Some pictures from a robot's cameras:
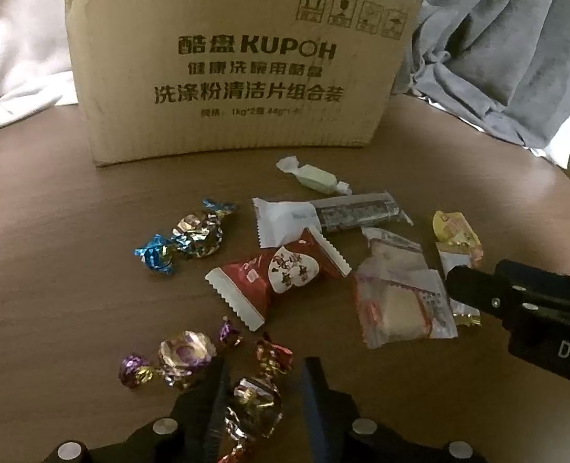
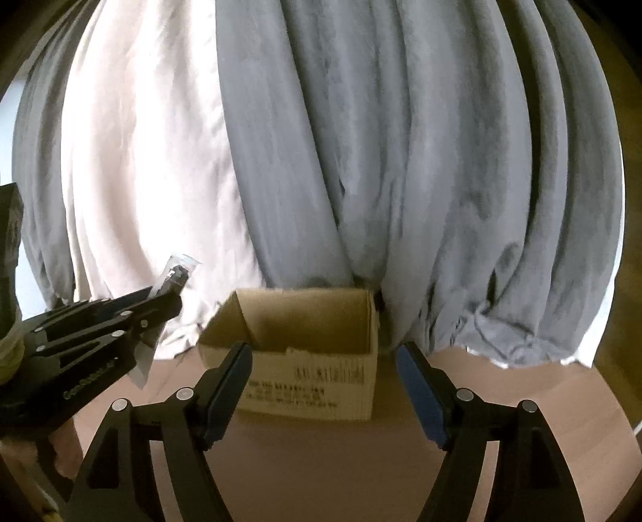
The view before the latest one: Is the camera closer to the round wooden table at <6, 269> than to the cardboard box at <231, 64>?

Yes.

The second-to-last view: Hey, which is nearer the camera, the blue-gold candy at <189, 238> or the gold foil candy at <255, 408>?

The gold foil candy.

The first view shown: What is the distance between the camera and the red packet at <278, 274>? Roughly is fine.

15cm.

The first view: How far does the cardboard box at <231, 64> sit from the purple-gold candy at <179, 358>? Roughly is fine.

17cm.

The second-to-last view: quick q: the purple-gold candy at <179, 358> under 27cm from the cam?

Yes.

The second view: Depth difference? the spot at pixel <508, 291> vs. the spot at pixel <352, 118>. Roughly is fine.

8cm.

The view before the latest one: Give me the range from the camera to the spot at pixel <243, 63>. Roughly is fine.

19cm.

